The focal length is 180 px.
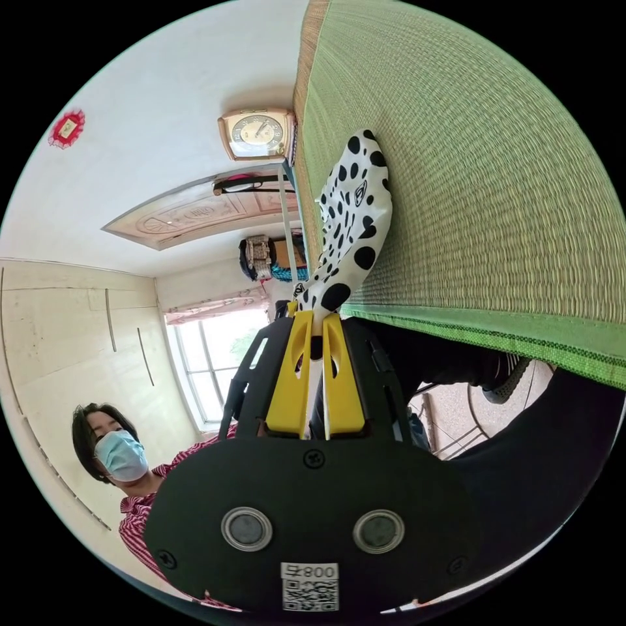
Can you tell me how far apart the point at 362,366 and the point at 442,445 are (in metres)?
1.298

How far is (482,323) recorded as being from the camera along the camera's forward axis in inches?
4.31

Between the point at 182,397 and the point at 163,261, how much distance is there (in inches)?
114.61

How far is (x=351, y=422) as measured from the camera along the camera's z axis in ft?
0.200

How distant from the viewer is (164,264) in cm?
236.5

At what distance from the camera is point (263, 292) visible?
3.095 m

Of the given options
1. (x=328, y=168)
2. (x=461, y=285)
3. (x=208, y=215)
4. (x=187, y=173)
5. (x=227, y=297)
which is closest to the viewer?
(x=461, y=285)

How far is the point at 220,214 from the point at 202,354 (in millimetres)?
2876

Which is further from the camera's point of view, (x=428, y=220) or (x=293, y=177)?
(x=293, y=177)

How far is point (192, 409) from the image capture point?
3355mm

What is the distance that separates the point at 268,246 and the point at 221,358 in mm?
2489

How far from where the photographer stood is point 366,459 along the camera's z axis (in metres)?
0.044

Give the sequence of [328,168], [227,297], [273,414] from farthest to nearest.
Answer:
[227,297] > [328,168] > [273,414]

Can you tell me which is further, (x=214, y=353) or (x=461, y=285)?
(x=214, y=353)

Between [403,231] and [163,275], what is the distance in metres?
4.106

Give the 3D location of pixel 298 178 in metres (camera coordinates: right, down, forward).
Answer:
(-0.104, -0.777, 0.857)

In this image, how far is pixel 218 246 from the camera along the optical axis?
2393mm

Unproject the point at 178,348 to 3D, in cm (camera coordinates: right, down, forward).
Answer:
(-298.1, 65.0, 328.6)

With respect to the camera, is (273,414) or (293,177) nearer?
(273,414)

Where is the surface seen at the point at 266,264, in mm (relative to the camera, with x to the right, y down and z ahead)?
(-673, -716, 2346)

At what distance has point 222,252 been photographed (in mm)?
2673

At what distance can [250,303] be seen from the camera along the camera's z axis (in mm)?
3085

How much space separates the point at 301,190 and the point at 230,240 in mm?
1886
